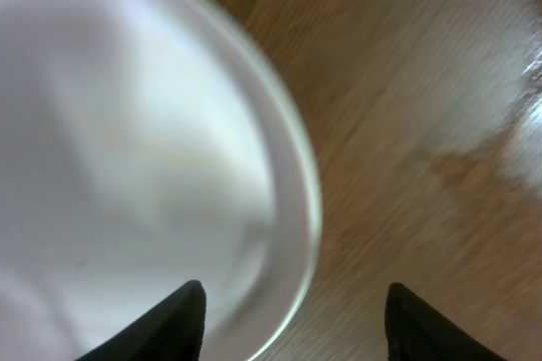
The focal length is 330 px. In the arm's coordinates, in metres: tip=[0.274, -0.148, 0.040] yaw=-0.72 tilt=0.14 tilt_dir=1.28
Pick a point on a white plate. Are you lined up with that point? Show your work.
White plate: pixel (148, 182)
Spot straight below the gripper: (300, 228)
Error right in the picture ≈ -0.065 m
Error up in the picture ≈ 0.019 m
Picture right, in the arm's axes = (cos(yaw), sin(yaw)) = (cos(-0.72), sin(-0.72)) = (0.752, -0.659)
Picture up, in the arm's axes = (-sin(yaw), cos(yaw)) = (0.659, 0.752)
Move = error right × picture right + error up × picture up = -0.065 × (0.752, -0.659) + 0.019 × (0.659, 0.752) = (-0.036, 0.057) m
Target = tip + move = (0.274, -0.148) + (-0.036, 0.057) = (0.238, -0.091) m
Distance to move = √((-0.036)² + 0.057²) = 0.067 m
Lined up (within 0.02 m)? 0.067 ≥ 0.02, so no
